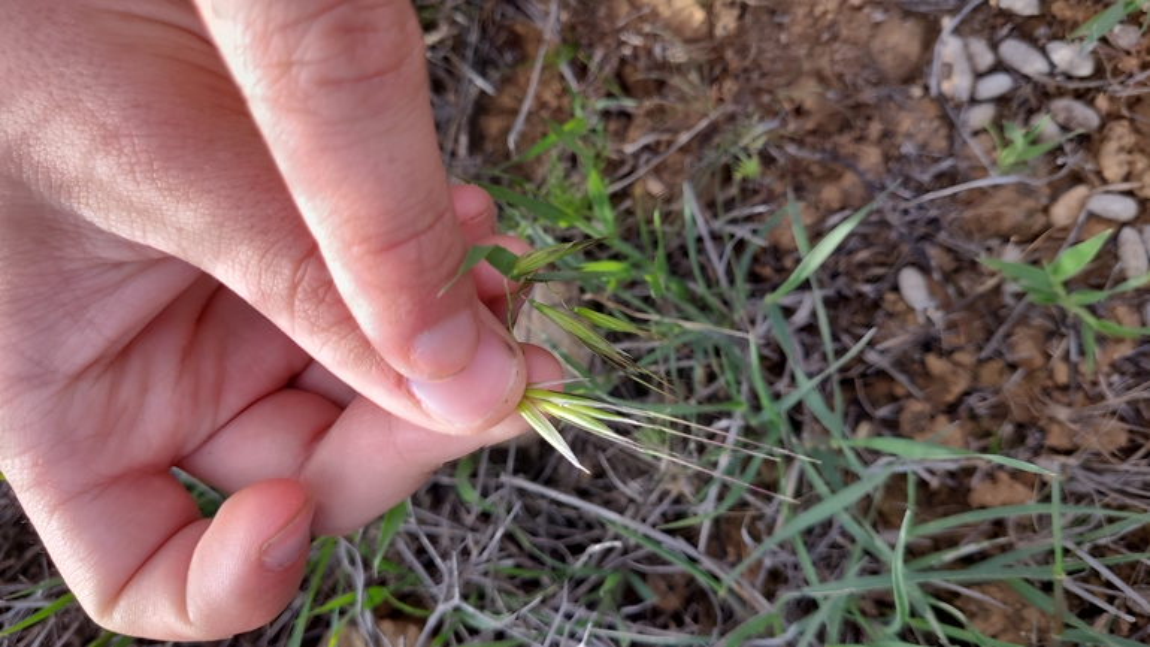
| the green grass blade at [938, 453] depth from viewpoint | 0.195 metres |
